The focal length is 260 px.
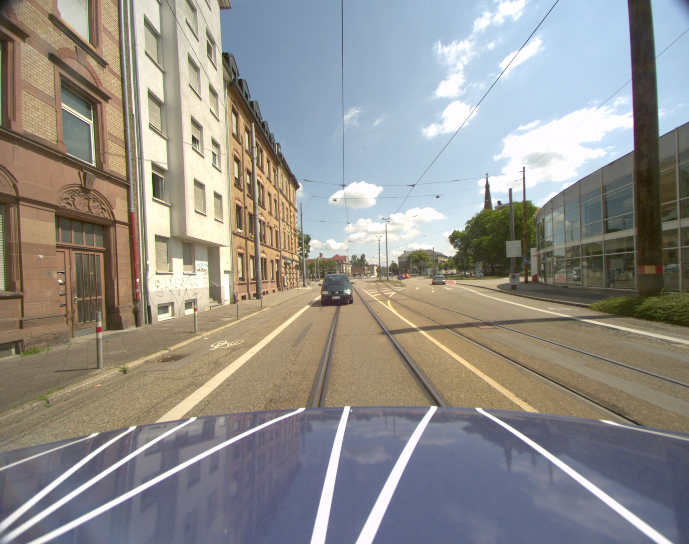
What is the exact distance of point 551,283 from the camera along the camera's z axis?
21.5 meters

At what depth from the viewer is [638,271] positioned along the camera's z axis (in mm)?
7909

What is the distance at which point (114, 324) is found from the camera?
8003mm

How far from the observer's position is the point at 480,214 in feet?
247

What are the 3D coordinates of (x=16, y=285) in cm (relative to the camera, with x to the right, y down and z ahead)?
(-722, 30, 572)

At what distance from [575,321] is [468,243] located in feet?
244

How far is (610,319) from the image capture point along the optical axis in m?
8.02

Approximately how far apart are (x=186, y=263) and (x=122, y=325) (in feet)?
14.2

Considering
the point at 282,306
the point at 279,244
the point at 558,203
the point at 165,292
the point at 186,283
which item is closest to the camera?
the point at 165,292

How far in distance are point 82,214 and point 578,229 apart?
86.7ft

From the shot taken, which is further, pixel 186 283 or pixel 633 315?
pixel 186 283

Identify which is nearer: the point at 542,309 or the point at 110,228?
the point at 110,228

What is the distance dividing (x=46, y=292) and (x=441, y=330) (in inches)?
394

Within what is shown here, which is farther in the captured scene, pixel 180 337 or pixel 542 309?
pixel 542 309

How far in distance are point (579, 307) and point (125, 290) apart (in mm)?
16505

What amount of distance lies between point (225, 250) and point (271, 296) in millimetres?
8101

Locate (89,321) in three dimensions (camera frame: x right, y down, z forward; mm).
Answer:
(-8249, 1600, 8352)

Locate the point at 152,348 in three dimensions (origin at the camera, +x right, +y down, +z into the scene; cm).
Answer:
(-492, 195, 658)

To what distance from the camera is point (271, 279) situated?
24418 millimetres

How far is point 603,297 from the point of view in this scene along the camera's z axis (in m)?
12.5

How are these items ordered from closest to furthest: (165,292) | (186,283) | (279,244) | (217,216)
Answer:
(165,292), (186,283), (217,216), (279,244)

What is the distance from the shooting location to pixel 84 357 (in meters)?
5.83

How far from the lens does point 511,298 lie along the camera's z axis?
14.9 m
